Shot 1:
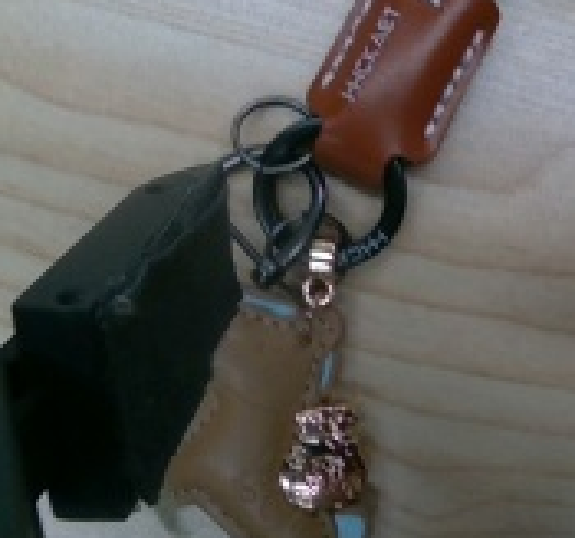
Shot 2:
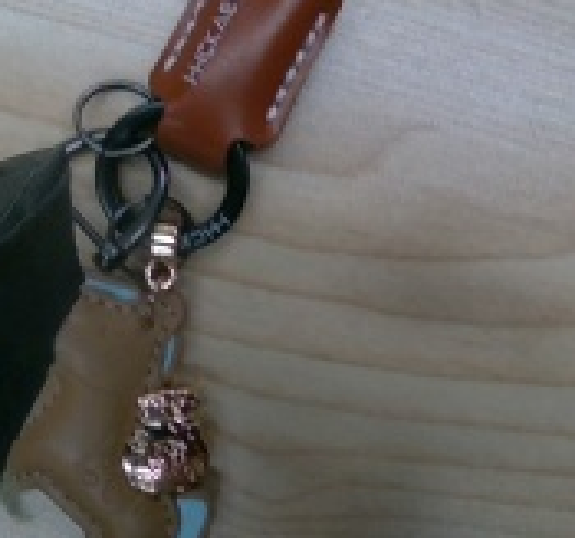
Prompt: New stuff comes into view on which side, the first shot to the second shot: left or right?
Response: right

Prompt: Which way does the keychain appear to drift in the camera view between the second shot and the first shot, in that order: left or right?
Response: right

